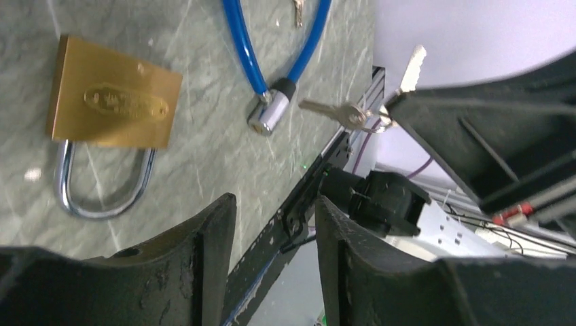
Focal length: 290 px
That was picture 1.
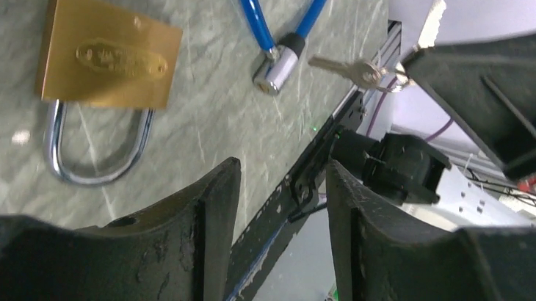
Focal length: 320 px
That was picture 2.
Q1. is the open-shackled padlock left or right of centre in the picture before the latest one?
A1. Left

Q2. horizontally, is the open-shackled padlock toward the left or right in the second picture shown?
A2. Left

